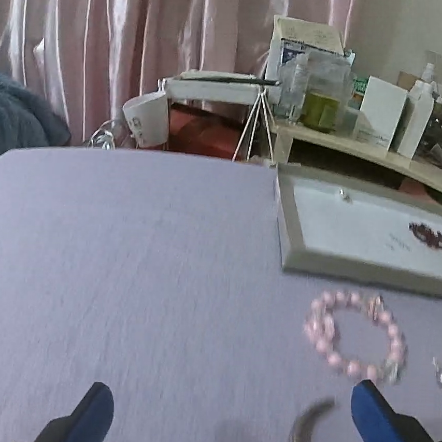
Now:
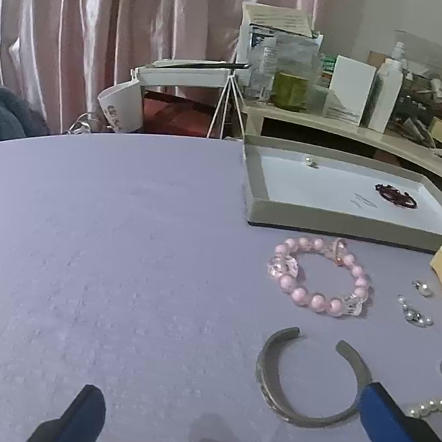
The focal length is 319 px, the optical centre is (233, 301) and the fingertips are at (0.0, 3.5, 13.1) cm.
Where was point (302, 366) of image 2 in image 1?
[335, 440]
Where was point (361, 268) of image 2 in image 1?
[397, 327]
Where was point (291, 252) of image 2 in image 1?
[328, 308]
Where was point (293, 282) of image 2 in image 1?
[329, 344]
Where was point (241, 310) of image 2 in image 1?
[275, 377]
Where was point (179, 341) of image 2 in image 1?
[208, 409]
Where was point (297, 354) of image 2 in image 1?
[330, 427]
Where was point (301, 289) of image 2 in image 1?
[337, 354]
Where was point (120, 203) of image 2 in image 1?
[145, 239]
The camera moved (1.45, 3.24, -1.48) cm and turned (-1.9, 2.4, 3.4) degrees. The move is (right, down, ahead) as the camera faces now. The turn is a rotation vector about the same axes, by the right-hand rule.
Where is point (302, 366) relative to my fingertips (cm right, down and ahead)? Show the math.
Match in image 1: (335, 440)
Lens distortion: too large to triangulate
Estimated depth ≈ 18.6 cm
Right of the camera = (x - centre x) * depth / focal length = (302 - 233) * 18.6 / 319 = 4.0 cm
Down from the camera = (y - centre y) * depth / focal length = (366 - 301) * 18.6 / 319 = 3.8 cm
Offset = (right, down, depth) - fingertips = (4.0, 3.8, 18.6) - (0.0, 3.5, 13.1) = (4.0, 0.3, 5.5) cm
Between the fingers? no
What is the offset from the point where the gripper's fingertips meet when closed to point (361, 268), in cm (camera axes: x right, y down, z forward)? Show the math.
Match in image 1: (397, 327)
Lens distortion: too large to triangulate
Estimated depth ≈ 24.6 cm
Right of the camera ≈ 10.5 cm
Down from the camera ≈ -2.8 cm
Offset = (right, down, depth) - fingertips = (10.5, -2.8, 24.6) - (0.0, 3.5, 13.1) = (10.5, -6.3, 11.5) cm
Between the fingers? no
